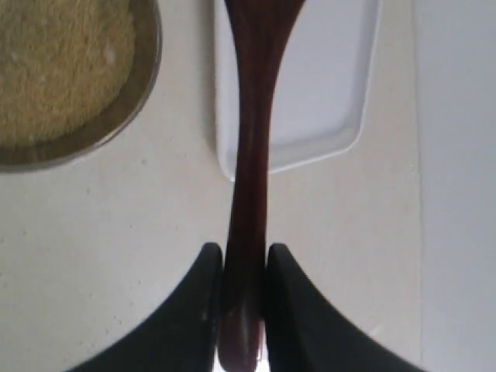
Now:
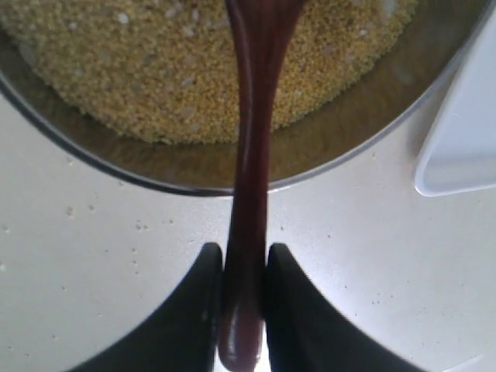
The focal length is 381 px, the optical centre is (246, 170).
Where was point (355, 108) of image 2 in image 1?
[113, 116]
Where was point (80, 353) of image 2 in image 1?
out of view
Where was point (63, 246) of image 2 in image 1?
out of view
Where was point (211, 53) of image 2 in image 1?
out of view
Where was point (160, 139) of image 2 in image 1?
out of view
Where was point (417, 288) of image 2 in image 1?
hidden
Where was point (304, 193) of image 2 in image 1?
[135, 200]
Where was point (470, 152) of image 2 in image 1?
hidden
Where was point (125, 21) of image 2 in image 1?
out of view
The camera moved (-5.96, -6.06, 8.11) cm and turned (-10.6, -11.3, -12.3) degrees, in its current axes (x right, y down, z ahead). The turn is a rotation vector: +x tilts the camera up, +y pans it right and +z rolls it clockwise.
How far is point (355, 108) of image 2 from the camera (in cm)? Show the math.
In image 1: (113, 116)
Lens distortion: small
With the camera's turn undone = (113, 116) rotated by (10.6, 11.3, 12.3) degrees = (210, 26)
Shift in x = 210 − 355 = -145 px
Pixels from centre = 210 − 246 = -36 px
Depth = (focal length × move right − pixels from centre × move ahead) ÷ shift = (381 × (-5.96) − (-36) × 8.11) ÷ (-145) = (-2270.76 − (-291.96)) ÷ (-145) = -1978.8 ÷ (-145) = 13.6 cm
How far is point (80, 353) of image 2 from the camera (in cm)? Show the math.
In image 1: out of view, so can't triangulate
Depth ≈ 25.1 cm
